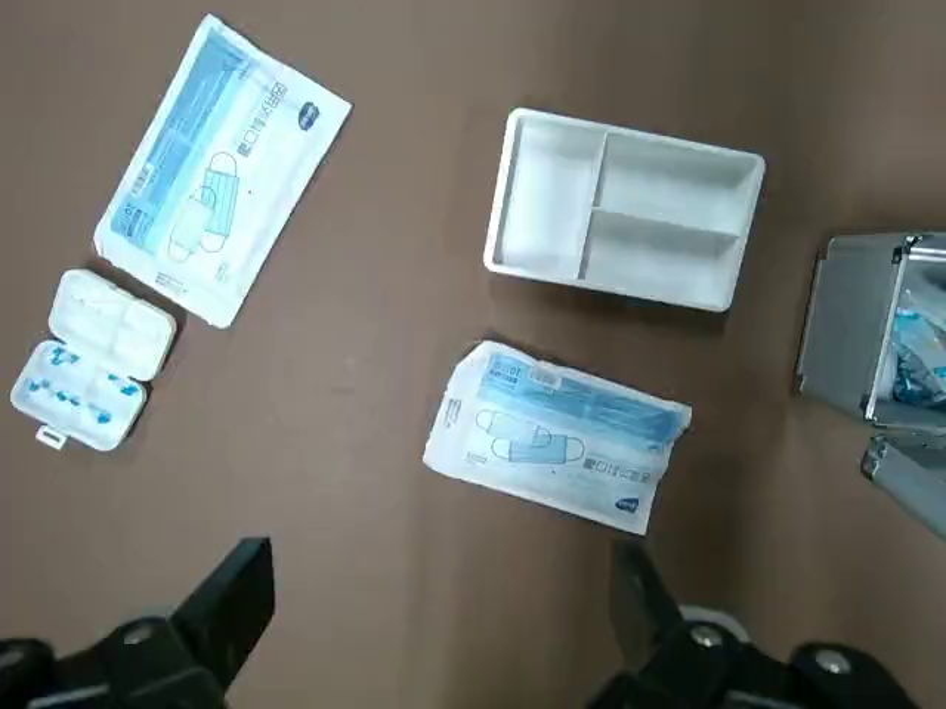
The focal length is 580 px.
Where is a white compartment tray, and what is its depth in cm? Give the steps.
Position in the image: (602, 207)
Edges: (496, 188), (746, 234)
Span in the image = √((746 - 496)² + (234 - 188)²) = 254 px
Actual span ≈ 23.5 cm
Distance from the camera = focal length · actual span / span in the image = 580 · 23.5 / 254 = 53.7 cm
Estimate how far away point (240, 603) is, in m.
0.12
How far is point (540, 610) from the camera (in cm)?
62.1
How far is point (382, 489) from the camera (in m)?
0.59
